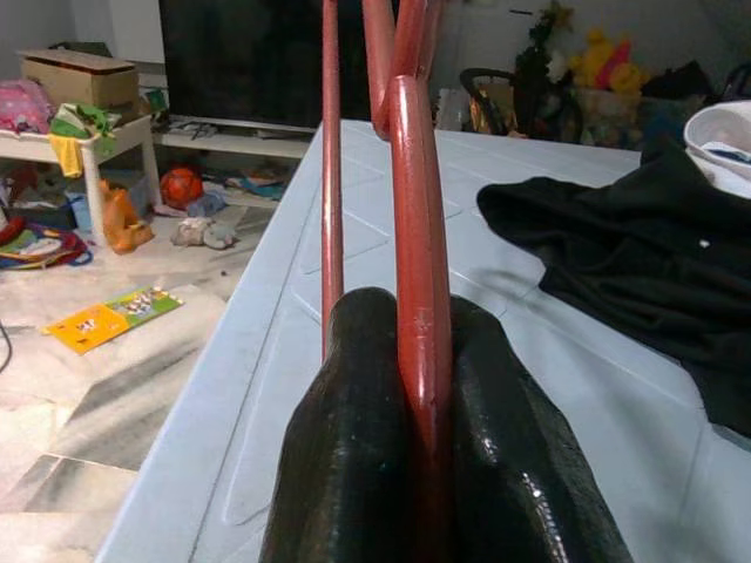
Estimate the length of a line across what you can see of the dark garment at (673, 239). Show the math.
Real size ~ 9.7 cm
Endpoints: (608, 323), (714, 188)
Apparent size = sqrt((714 - 608)**2 + (323 - 188)**2) = 172 px
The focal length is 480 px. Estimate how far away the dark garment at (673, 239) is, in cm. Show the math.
Distance = focal length * real size / apparent size = 480 * 9.7 / 172 = 27.1 cm
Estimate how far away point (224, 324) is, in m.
0.249
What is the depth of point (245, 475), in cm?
17.0
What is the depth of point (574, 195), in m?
0.385
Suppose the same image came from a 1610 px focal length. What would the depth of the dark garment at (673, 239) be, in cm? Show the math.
Distance = focal length * real size / apparent size = 1610 * 9.7 / 172 = 90.8 cm
